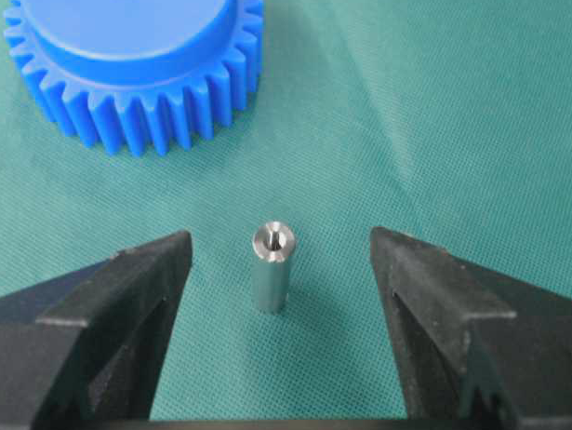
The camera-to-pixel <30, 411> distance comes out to sixty-seven millimetres.
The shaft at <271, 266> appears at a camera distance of one hundred fifty-three millimetres.
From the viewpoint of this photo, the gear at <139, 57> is one hundred fifty-five millimetres away.
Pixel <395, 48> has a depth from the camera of two hundred nine millimetres.
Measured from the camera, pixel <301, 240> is one hundred seventy-four millimetres away.
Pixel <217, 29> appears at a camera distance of one hundred sixty-three millimetres.
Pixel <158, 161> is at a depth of one hundred eighty-five millimetres.
